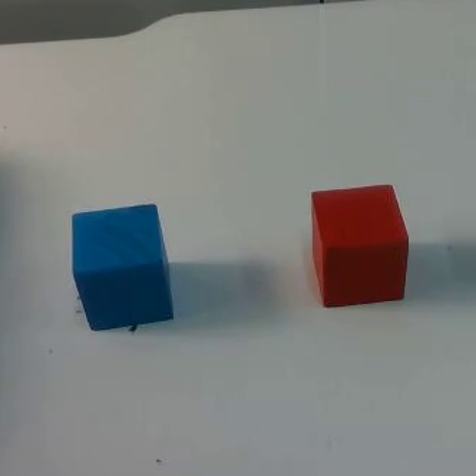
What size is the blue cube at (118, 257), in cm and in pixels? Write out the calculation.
Actual size: about 6.7 cm
Edges: (113, 210), (127, 325)
Apparent size = sqrt((127 - 113)^2 + (325 - 210)^2) = 116 px
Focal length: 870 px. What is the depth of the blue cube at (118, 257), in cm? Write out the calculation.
Distance from the camera = focal length * actual size / apparent size = 870 * 6.7 / 116 = 50.2 cm
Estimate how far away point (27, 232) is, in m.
0.573
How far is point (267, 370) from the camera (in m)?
0.489
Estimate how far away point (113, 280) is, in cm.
48.2
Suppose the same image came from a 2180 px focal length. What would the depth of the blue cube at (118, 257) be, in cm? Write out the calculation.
Distance from the camera = focal length * actual size / apparent size = 2180 * 6.7 / 116 = 125.9 cm
